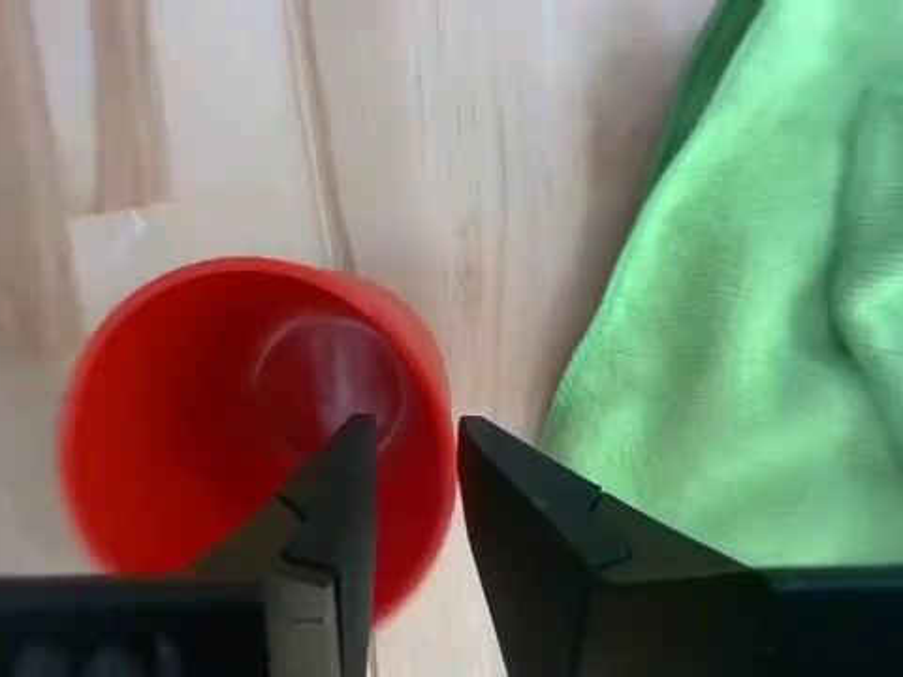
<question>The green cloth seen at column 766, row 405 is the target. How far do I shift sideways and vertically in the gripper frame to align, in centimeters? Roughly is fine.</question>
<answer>right: 11 cm, then down: 3 cm</answer>
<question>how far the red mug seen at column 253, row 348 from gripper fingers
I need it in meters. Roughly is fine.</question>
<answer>0.10 m</answer>
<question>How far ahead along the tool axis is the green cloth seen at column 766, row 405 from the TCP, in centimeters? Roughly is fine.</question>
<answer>7 cm</answer>
